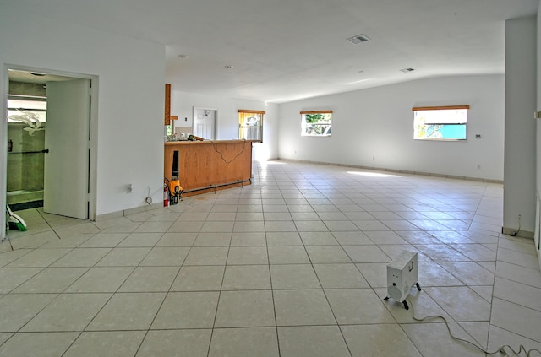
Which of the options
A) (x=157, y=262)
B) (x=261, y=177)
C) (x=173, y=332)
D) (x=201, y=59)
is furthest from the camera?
(x=261, y=177)

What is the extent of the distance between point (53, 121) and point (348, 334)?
14.6 ft

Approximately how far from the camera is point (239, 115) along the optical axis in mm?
11539

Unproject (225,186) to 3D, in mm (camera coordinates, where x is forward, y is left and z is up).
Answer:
(6387, 906, -152)

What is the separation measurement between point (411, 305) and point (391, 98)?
27.7 ft

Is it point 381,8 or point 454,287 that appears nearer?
point 454,287

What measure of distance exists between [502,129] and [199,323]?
8428mm

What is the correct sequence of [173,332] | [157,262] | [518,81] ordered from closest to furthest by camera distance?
[173,332] < [157,262] < [518,81]

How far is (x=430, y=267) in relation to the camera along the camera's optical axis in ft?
8.91

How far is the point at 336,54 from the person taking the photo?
571 centimetres

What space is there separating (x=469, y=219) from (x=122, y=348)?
4.46m

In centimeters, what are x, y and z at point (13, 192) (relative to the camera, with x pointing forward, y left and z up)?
(450, 362, -20)

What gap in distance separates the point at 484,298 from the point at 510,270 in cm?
72

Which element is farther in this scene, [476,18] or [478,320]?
[476,18]

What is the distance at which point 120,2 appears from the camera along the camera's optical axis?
3131 mm

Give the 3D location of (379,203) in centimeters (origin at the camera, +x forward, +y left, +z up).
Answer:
(523, -178, -42)

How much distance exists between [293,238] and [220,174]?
10.4 ft

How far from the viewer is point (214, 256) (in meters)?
2.88

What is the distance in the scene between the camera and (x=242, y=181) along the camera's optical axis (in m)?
6.79

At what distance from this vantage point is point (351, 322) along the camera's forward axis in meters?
1.87

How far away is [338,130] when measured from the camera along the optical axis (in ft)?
36.2

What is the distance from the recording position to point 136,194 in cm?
439

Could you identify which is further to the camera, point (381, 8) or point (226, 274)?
point (381, 8)
